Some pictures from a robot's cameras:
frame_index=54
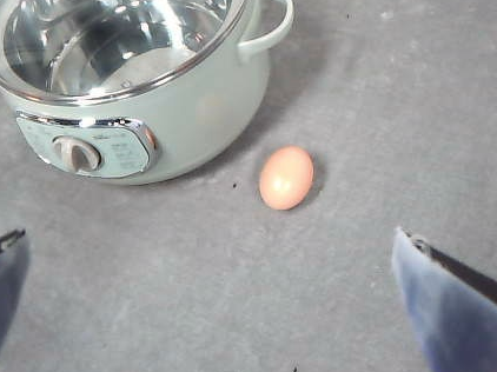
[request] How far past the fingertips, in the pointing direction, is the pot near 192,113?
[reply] Along where the gripper points, the separation between its tips and the pot near 192,113 is 283 millimetres.
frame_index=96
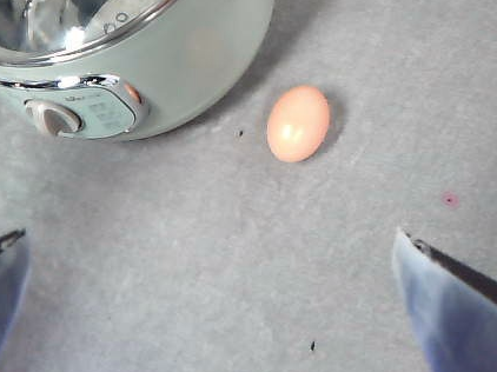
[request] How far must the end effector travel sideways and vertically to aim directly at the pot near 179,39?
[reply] Along its own axes, the gripper should go toward the pot near 179,39 by 28 millimetres to the left and 11 millimetres up.
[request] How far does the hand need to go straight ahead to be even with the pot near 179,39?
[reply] The forward offset of the pot near 179,39 from the gripper's fingertips along the approach axis is 224 millimetres.
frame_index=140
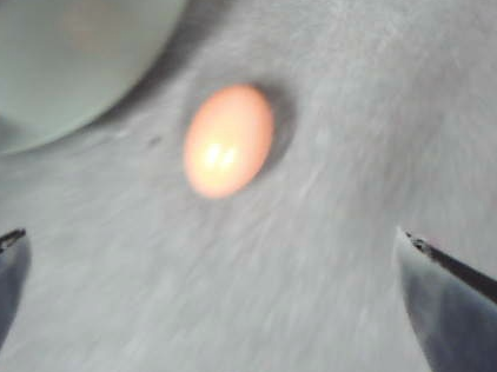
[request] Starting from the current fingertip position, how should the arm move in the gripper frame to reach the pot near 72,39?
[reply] The three-part move needed to put the fingertips on the pot near 72,39 is 65 millimetres to the left, 31 millimetres up and 115 millimetres forward.
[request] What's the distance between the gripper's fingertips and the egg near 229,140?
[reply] The straight-line distance between the gripper tips and the egg near 229,140 is 132 millimetres.
